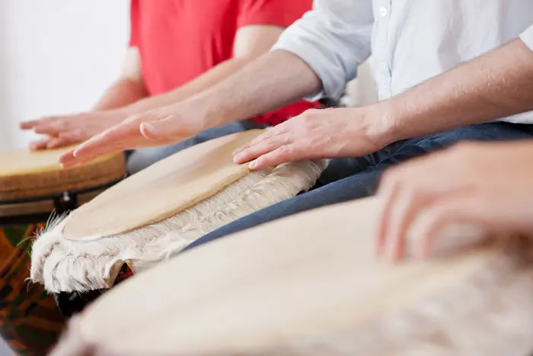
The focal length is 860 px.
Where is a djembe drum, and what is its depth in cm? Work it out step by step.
Location: (159, 214)
Edge pixels: (31, 269), (326, 161)
Size in pixels = sqrt((326 - 31)^2 + (269 - 161)^2) = 314 px
Real size: about 36.0 cm
Depth = focal length * real size / size in pixels = 860 * 36.0 / 314 = 98.6 cm
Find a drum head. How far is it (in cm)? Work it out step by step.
Location: (161, 189)
Edge pixels: (63, 235), (261, 131)
Size in pixels = sqrt((261 - 63)^2 + (235 - 131)^2) = 224 px
Real size: about 27.0 cm
Depth = focal length * real size / size in pixels = 860 * 27.0 / 224 = 103.7 cm
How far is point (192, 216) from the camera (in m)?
0.956
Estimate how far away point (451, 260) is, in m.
0.672
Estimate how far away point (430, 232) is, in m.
0.670
